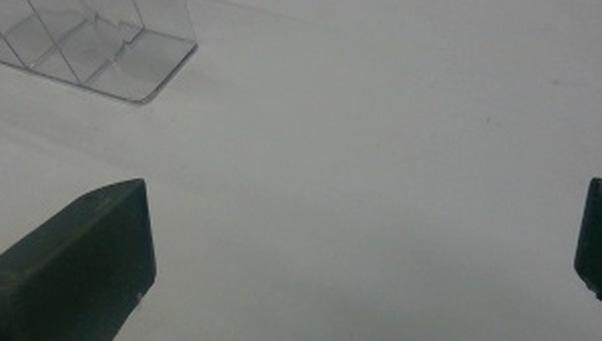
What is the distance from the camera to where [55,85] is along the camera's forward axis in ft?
0.850

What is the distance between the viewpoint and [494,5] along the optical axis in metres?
0.281

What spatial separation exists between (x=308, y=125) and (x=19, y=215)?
14.2 cm

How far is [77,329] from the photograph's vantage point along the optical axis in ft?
0.221

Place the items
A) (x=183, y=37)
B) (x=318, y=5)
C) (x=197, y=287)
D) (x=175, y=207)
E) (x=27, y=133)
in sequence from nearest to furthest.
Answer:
1. (x=197, y=287)
2. (x=175, y=207)
3. (x=27, y=133)
4. (x=183, y=37)
5. (x=318, y=5)

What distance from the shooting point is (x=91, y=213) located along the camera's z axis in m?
0.073

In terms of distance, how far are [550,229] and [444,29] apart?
0.144 metres

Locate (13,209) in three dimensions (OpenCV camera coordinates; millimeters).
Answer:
(-133, 18, 207)

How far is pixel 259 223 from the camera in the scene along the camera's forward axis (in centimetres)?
19.5

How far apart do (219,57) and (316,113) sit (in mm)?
76

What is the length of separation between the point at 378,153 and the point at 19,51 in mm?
207

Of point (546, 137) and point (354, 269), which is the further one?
point (546, 137)

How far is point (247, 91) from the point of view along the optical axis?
0.245 metres

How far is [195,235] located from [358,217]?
0.072 metres

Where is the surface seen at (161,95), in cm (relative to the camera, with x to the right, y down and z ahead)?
(-7.8, -4.2, 24.8)

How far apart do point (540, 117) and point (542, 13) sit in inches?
3.78

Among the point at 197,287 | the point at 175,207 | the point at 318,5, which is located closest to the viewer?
the point at 197,287

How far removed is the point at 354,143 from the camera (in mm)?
219

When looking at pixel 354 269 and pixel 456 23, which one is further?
pixel 456 23

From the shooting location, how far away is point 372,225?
0.191 meters

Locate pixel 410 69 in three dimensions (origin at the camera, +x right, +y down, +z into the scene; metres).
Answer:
(0.064, -0.059, 0.249)

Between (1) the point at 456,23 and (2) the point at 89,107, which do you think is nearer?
(2) the point at 89,107

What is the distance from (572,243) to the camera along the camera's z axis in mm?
180
